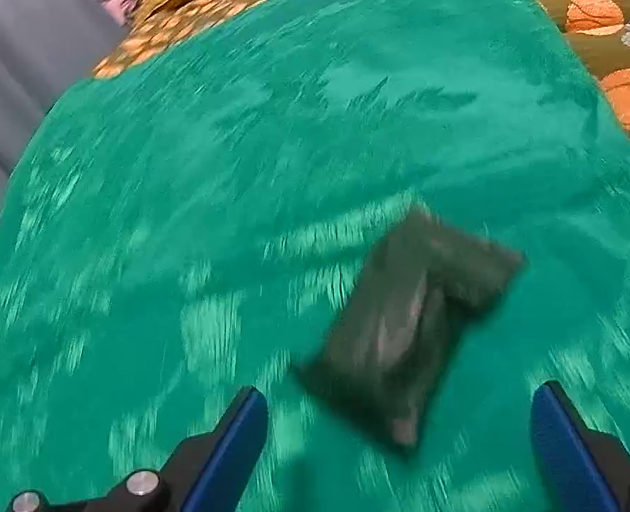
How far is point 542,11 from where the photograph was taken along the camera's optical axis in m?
0.230

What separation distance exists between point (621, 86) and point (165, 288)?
0.309 meters

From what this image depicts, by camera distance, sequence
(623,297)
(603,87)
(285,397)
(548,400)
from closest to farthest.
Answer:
(548,400) < (623,297) < (285,397) < (603,87)

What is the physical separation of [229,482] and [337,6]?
0.388 meters

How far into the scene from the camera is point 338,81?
27.5 centimetres

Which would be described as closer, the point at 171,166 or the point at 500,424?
the point at 500,424

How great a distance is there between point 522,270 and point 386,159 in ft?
0.308

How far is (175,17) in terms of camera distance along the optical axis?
0.732m

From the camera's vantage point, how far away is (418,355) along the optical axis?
0.129 m

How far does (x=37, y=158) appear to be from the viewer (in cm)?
50.8

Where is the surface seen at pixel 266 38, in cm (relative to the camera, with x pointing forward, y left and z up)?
(38.2, 5.3, 20.7)

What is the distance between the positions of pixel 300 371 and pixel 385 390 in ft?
0.116

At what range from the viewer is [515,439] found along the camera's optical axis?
109 mm

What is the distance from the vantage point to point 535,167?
0.534 feet

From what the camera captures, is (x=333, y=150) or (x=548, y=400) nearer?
(x=548, y=400)

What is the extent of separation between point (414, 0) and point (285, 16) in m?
0.160

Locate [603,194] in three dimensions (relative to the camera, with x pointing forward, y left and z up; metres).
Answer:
(0.139, -0.107, 0.026)

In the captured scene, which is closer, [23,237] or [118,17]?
[23,237]

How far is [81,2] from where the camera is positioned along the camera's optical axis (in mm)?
1384

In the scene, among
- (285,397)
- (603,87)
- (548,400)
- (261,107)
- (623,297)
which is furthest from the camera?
(261,107)

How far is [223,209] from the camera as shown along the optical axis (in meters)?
0.248

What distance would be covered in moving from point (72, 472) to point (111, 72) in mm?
617

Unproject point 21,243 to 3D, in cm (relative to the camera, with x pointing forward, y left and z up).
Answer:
(43.6, 35.4, 2.2)
